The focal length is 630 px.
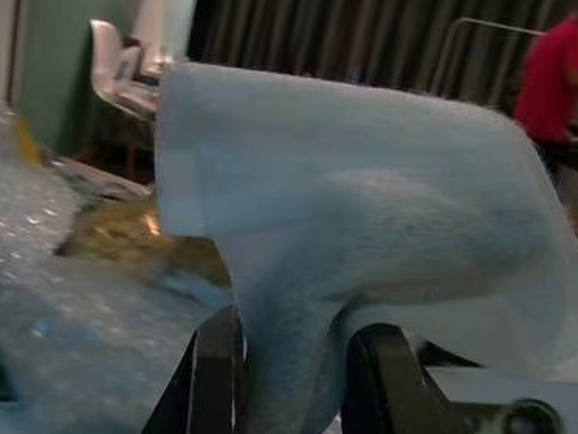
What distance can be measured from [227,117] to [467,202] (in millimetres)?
41

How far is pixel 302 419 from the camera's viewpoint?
93mm

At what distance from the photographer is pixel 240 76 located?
105 millimetres

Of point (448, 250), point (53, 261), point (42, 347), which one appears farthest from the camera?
point (53, 261)

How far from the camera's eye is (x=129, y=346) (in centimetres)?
20.1

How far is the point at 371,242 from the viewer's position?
0.10 meters

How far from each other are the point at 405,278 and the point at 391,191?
0.01m

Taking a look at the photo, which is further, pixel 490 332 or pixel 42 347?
pixel 42 347

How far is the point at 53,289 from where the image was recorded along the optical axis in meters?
0.22

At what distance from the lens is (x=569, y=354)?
0.357ft

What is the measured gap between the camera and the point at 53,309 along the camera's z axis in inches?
8.41

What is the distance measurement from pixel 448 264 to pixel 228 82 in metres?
0.05

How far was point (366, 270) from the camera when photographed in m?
0.10

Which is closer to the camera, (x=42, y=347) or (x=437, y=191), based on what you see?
(x=437, y=191)

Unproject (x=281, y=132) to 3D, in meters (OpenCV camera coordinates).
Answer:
(-0.001, -0.014, 0.102)

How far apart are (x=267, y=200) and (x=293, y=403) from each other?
0.03 m

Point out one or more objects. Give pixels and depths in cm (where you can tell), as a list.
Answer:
- person [560, 68]
- white paper tissue [363, 214]: 9.6 cm

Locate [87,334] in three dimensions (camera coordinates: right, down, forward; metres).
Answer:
(-0.068, 0.039, 0.204)
